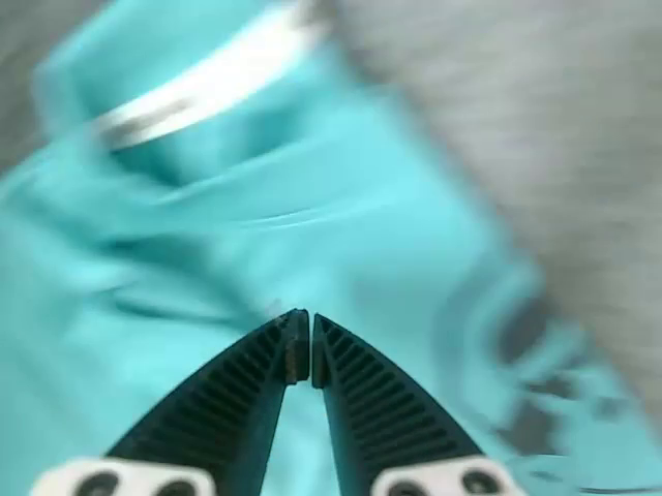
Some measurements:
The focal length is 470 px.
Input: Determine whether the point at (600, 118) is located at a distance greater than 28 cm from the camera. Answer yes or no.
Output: No
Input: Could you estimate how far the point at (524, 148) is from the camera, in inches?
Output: Roughly 5.5 in
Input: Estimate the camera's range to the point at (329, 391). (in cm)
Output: Roughly 10.6 cm
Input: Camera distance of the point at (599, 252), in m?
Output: Roughly 0.154 m
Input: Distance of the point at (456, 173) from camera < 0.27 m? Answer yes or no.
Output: Yes
